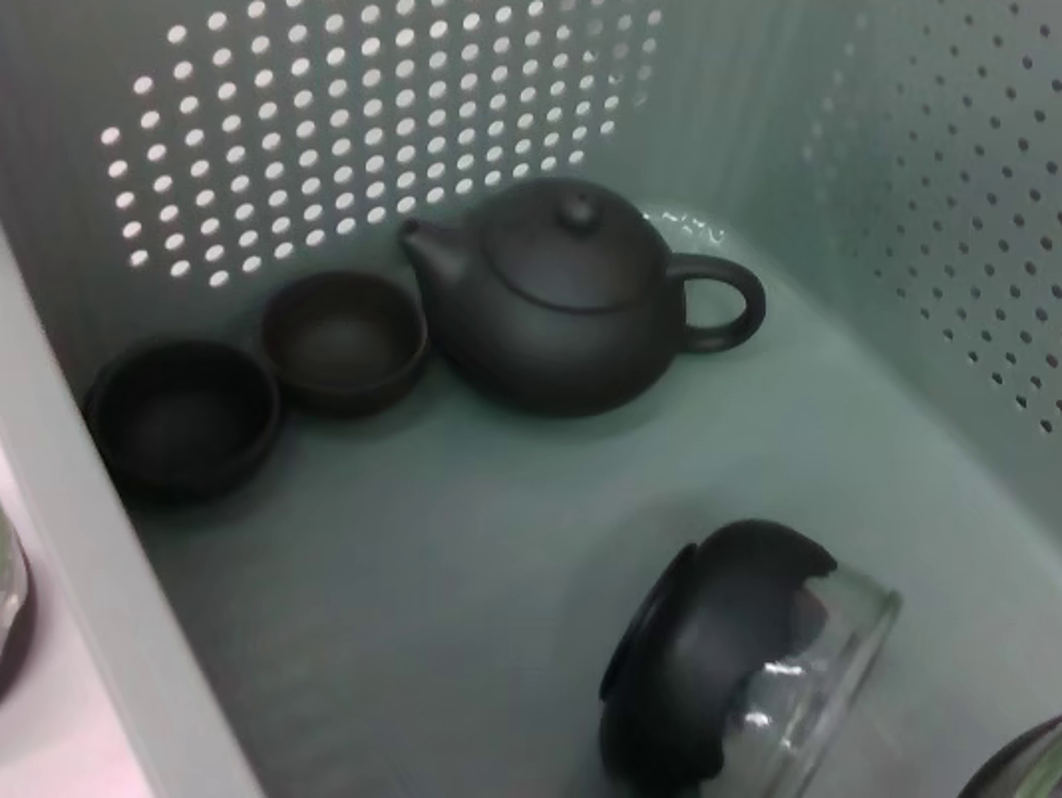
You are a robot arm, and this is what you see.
Assuming the grey-green storage bin at (870, 70) stays put, should the dark teapot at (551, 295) be carried down or up in the picture to reach it?
up
Left or right: which way does the grey-green storage bin at (870, 70) travel to reach the dark teapot in this shot?
left
Is a finger opening of 0.1 m wide enough for the dark teapot?
yes
